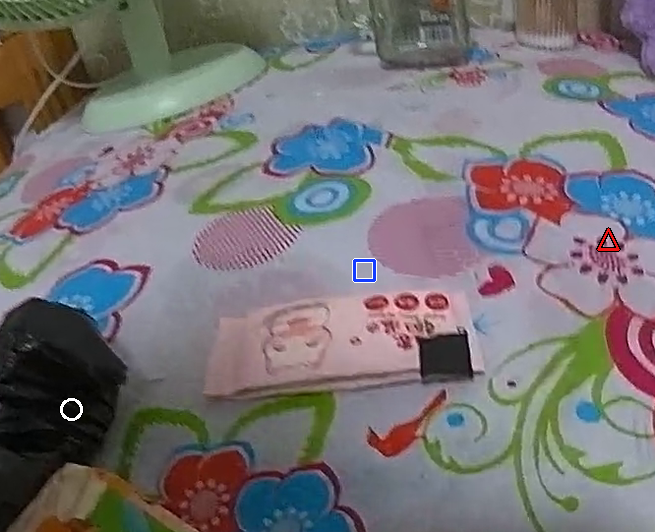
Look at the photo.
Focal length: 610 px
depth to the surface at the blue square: 24.8 cm
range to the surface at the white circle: 18.2 cm
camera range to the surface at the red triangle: 24.1 cm
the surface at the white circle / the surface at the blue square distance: 12.5 cm
